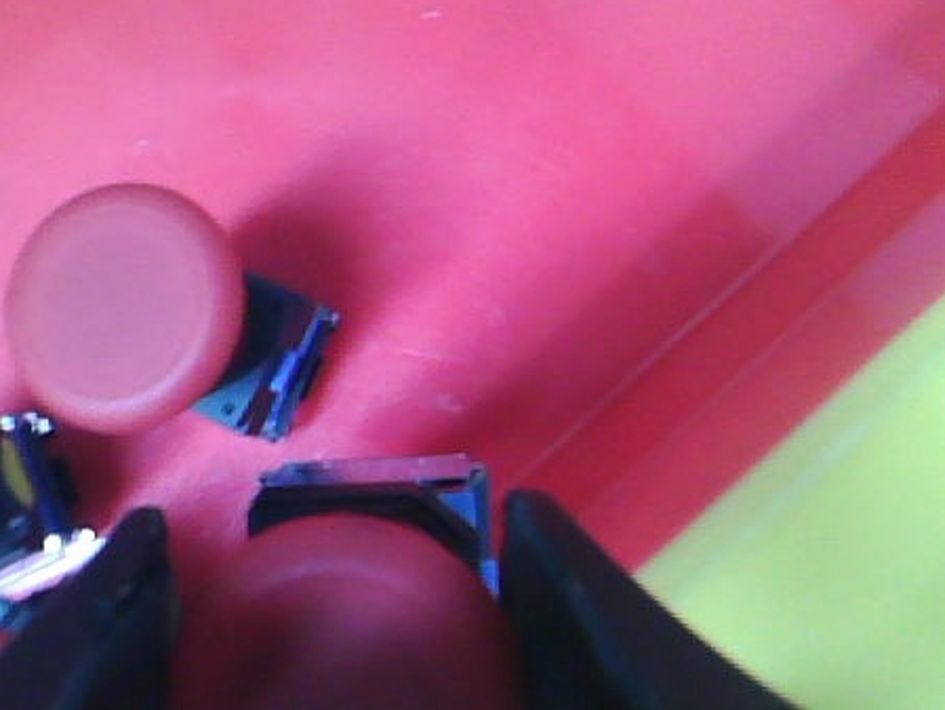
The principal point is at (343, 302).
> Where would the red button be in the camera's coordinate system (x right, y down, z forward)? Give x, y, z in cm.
0.0, 3.7, 9.8
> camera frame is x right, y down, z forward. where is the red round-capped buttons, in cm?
-3.2, 0.1, 15.6
